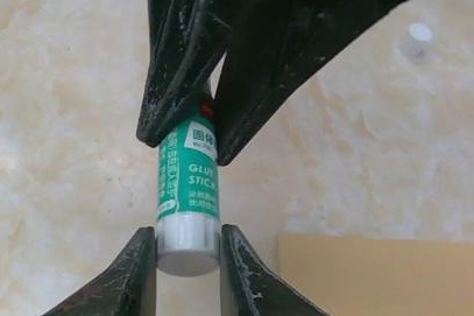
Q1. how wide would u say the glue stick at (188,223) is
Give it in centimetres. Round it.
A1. 2 cm

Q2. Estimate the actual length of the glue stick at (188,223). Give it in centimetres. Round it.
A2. 5 cm

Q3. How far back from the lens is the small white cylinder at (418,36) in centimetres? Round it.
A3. 41 cm

